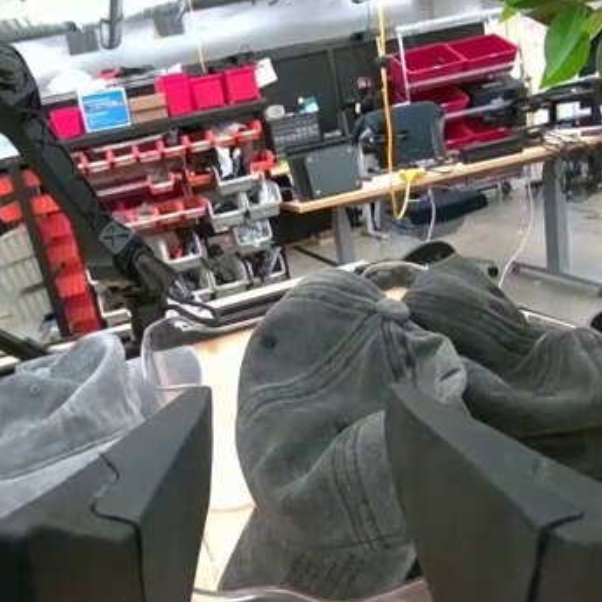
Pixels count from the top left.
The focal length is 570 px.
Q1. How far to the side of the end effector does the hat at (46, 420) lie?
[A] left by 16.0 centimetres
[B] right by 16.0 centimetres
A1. [A]

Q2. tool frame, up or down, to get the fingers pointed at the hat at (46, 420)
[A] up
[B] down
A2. [B]

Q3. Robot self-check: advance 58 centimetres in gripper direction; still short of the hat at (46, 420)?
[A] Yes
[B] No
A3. [B]

